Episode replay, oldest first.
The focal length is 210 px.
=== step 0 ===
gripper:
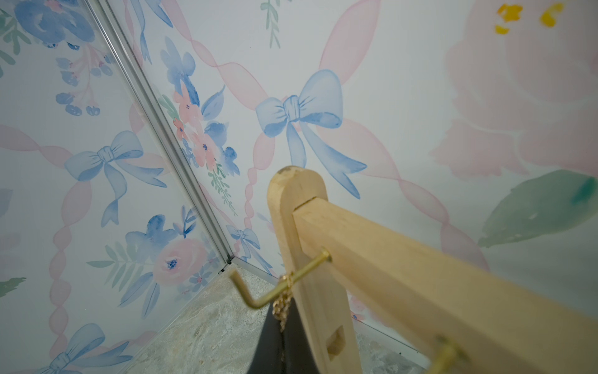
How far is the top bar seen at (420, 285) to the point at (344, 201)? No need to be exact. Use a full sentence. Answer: The straight-line distance between the top bar seen at (420, 285) and the point at (344, 201) is 25 cm.
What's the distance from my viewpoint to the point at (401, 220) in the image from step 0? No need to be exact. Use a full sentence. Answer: Seen from the camera, the point at (401, 220) in the image from step 0 lies at a depth of 26 cm.
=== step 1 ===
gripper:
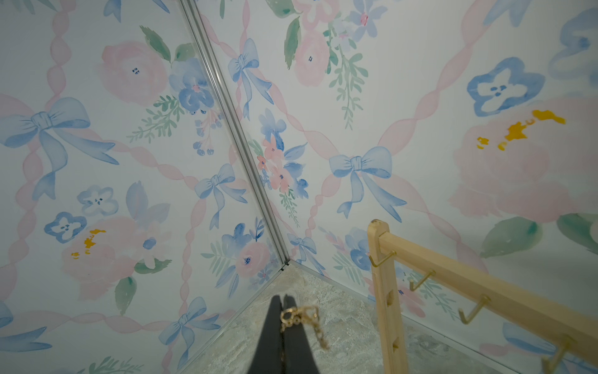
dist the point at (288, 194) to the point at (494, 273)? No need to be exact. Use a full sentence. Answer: Measured in 3D, the distance from the point at (288, 194) to the point at (494, 273) is 48 cm.
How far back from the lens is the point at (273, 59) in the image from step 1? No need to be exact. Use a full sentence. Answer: Relative to the camera, the point at (273, 59) in the image from step 1 sits at a depth of 48 cm.
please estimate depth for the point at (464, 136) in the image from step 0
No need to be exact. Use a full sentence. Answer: The camera is separated from the point at (464, 136) in the image from step 0 by 18 cm.
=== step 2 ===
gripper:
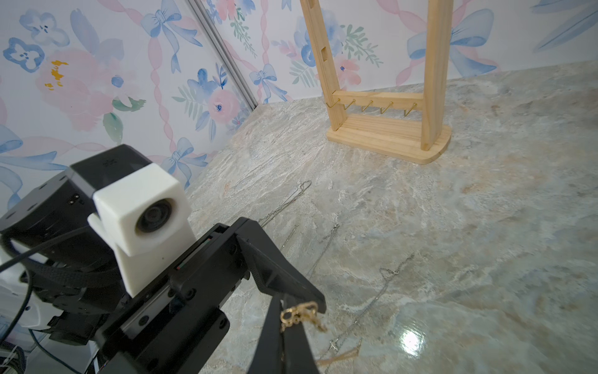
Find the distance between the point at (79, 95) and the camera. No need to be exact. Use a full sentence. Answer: The camera is separated from the point at (79, 95) by 55 cm.
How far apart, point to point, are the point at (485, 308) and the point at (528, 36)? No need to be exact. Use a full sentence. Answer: The distance of the point at (485, 308) from the point at (528, 36) is about 47 cm.
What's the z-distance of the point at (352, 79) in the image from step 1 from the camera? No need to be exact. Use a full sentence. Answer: The point at (352, 79) in the image from step 1 sits 38 cm from the camera.
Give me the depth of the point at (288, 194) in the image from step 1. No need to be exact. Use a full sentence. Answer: The distance from the camera to the point at (288, 194) in the image from step 1 is 68 cm.
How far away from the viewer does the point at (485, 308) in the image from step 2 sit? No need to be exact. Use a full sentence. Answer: Judging by eye, the point at (485, 308) in the image from step 2 is 23 cm from the camera.
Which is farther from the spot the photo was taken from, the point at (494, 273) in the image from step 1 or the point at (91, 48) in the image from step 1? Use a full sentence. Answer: Depth comparison of the point at (494, 273) in the image from step 1 and the point at (91, 48) in the image from step 1: the farther is the point at (91, 48) in the image from step 1.
